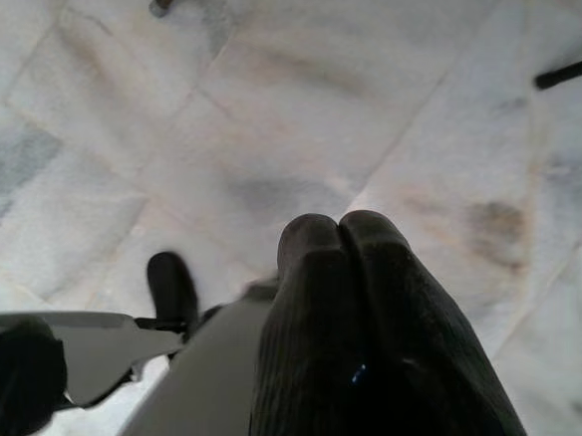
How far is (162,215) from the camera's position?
0.66m

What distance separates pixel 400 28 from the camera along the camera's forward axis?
2.088ft

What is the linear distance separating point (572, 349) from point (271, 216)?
52.3 centimetres

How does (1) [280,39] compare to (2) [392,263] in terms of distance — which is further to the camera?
(1) [280,39]

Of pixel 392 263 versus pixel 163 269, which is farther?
pixel 163 269

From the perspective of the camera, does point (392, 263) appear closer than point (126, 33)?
Yes

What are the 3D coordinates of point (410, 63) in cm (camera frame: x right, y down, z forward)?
(19.1, -24.9, 63.6)

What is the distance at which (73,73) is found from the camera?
66.7cm

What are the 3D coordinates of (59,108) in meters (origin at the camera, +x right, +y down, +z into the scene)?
(-0.388, -0.185, 0.668)

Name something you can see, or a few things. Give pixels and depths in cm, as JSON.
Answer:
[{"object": "pale marble floor", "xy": [302, 93], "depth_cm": 64.2}]

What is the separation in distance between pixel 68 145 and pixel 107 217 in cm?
13.8

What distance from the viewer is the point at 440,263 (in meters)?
0.64

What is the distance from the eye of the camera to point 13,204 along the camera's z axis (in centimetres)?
67.0

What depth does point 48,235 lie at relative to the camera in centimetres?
66.6

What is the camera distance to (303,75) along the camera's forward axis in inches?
25.29

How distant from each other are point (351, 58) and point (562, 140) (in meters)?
0.36

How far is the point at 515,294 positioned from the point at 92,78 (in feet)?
2.55

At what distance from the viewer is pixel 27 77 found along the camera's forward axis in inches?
26.47
